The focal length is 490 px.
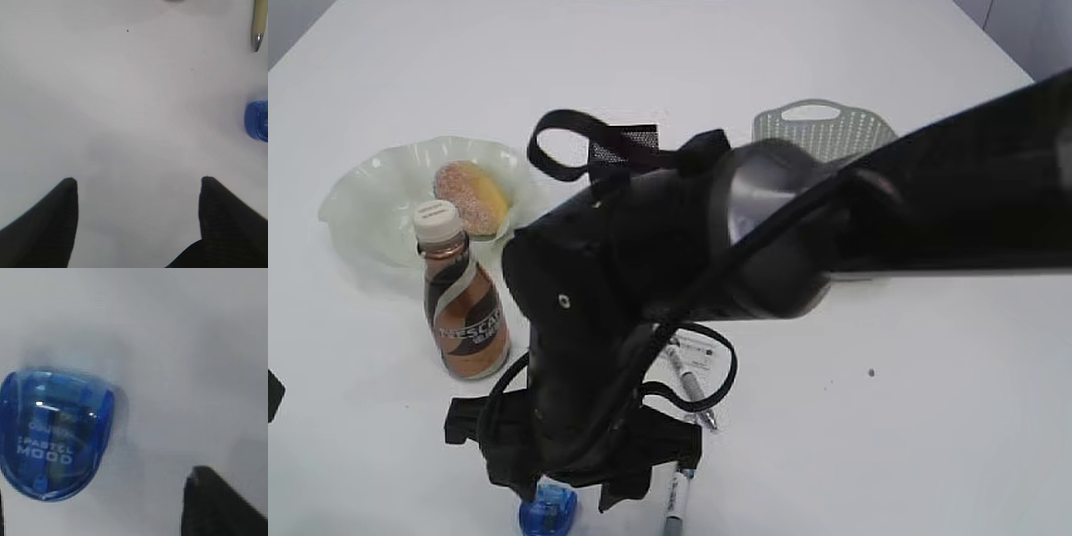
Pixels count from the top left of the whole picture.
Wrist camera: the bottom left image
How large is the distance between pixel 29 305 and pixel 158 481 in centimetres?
7.5

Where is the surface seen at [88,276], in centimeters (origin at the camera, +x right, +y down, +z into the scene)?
(-1.5, -4.0, 15.6)

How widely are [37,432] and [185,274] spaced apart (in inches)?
2.62

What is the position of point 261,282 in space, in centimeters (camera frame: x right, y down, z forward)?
(3.8, -3.6, 15.0)

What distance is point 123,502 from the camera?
18.0 cm

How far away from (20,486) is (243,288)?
0.092 meters

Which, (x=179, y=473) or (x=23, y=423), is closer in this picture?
(x=23, y=423)

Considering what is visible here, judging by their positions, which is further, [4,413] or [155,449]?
[155,449]

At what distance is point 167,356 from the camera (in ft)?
0.528

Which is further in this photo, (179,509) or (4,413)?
(179,509)

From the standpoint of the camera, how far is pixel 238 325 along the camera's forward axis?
0.509ft

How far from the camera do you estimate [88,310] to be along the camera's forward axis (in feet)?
0.523

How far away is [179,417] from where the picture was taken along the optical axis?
167 mm

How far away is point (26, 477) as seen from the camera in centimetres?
15.3

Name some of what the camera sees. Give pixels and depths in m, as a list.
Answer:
- blue pencil sharpener [54,435]: 0.150 m

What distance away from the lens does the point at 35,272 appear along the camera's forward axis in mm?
158

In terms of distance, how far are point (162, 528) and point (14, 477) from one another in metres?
0.059

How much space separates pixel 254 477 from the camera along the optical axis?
0.170 m
